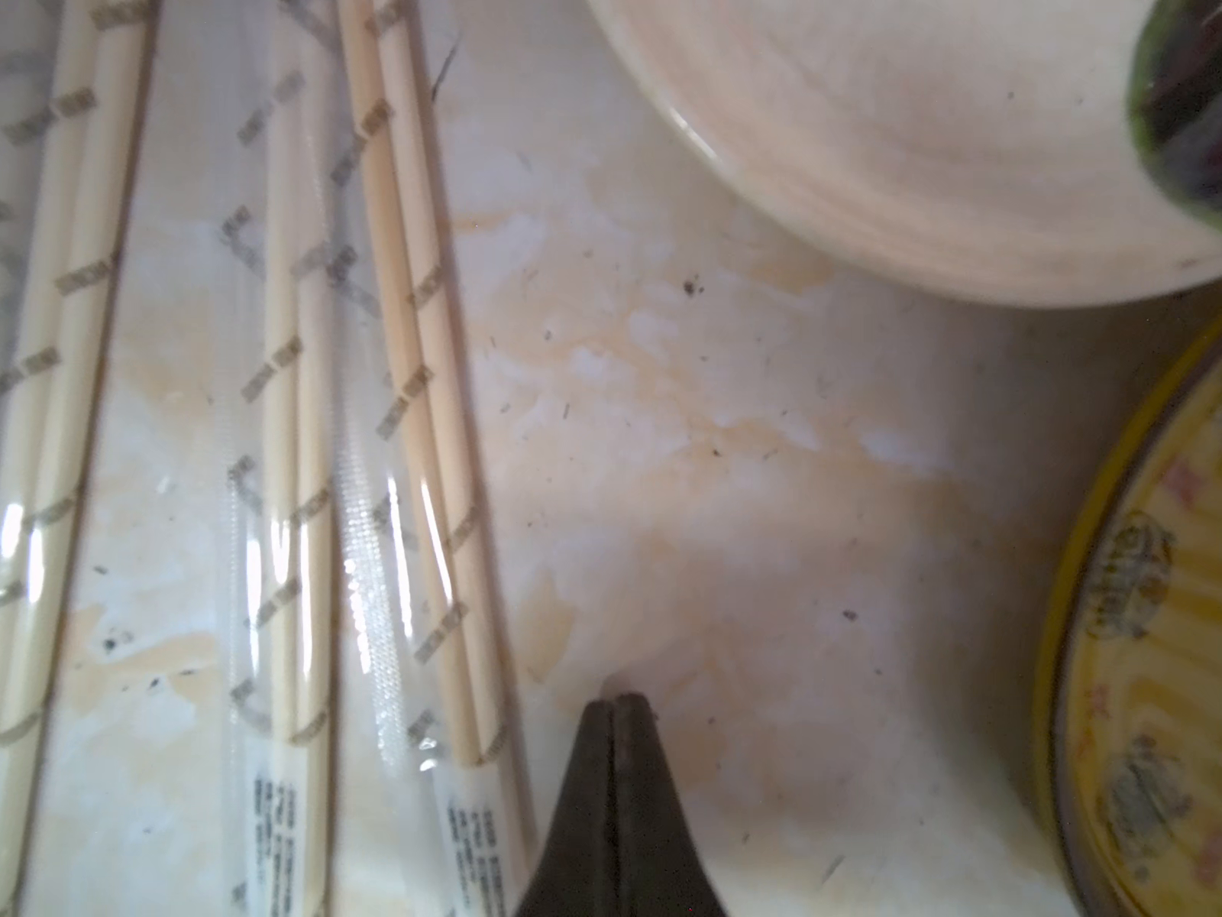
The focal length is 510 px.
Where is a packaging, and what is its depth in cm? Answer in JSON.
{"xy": [349, 463], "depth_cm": 9.3}
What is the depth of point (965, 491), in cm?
9.8
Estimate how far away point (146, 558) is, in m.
0.092
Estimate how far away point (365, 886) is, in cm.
10.1
